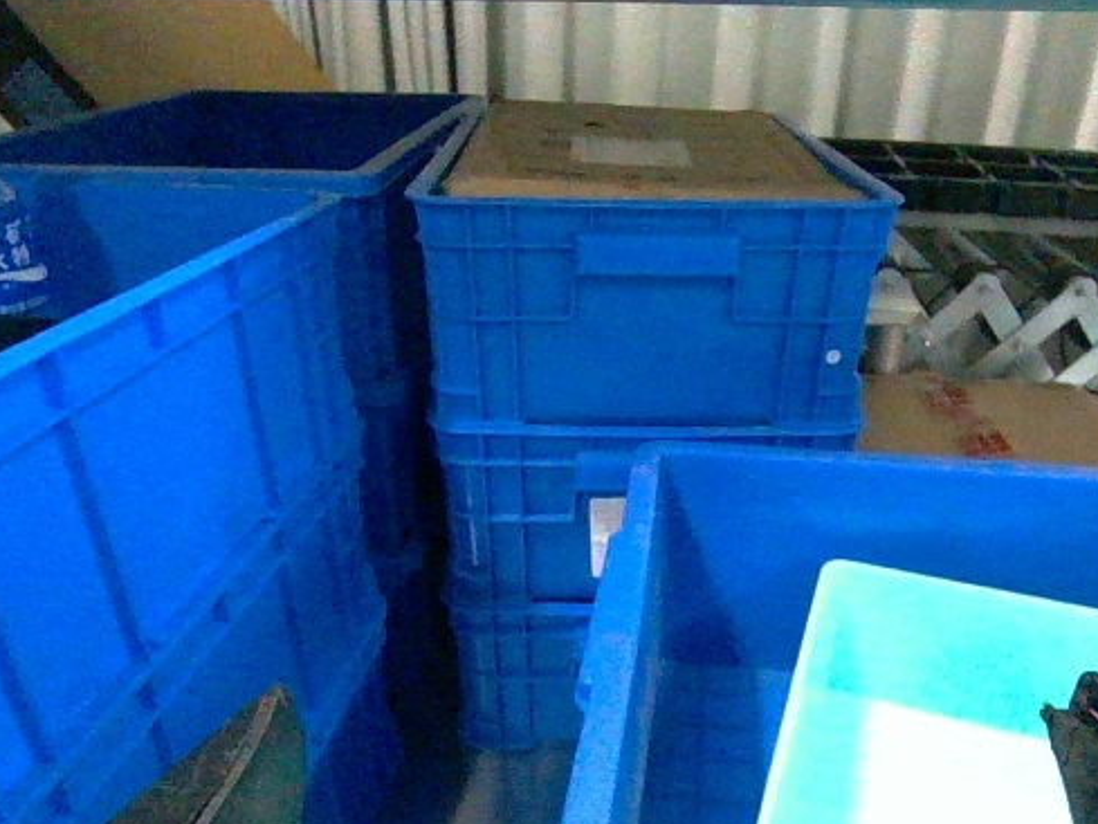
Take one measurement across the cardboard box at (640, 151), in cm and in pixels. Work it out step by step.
Real span ≈ 28.3 cm
Edges: (466, 148), (812, 154)
Span in pixels = √((812 - 466)² + (154 - 148)²) = 346 px
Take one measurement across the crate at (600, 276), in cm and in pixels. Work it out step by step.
Real span ≈ 29.6 cm
Edges: (427, 276), (872, 276)
Span in pixels = 872 - 427 = 445 px
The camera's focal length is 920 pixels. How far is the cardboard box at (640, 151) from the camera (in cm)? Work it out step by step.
Depth = focal length · real span / span in pixels = 920 · 28.3 / 346 = 75.2 cm
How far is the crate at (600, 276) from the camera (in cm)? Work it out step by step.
Depth = focal length · real span / span in pixels = 920 · 29.6 / 445 = 61.2 cm
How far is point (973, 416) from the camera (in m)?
0.994
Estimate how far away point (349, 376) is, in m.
0.670
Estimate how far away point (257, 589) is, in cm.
51.4
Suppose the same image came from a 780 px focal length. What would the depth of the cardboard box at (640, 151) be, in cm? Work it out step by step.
Depth = focal length · real span / span in pixels = 780 · 28.3 / 346 = 63.8 cm
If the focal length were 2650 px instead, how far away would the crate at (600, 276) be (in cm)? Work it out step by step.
Depth = focal length · real span / span in pixels = 2650 · 29.6 / 445 = 176.3 cm
